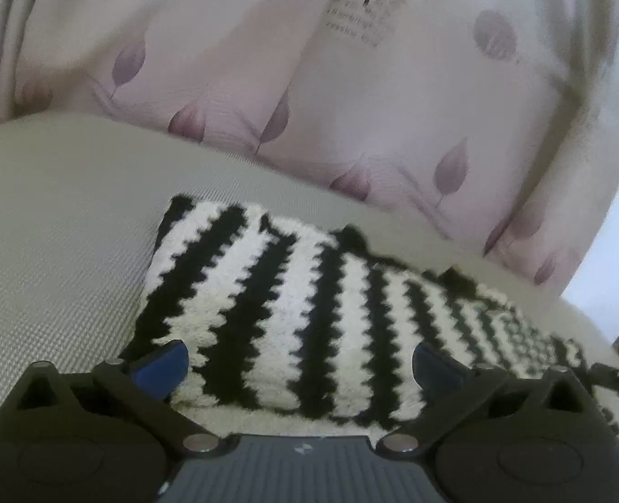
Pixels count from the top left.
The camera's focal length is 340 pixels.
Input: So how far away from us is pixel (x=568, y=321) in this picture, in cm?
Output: 48.1 centimeters.
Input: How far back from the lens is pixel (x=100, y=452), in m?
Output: 0.048 meters.
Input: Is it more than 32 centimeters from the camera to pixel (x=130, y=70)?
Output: Yes.
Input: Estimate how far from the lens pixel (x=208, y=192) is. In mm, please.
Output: 333 millimeters.
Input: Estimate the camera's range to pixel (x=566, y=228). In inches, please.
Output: 19.6 inches.
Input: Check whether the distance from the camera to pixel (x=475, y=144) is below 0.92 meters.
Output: Yes.
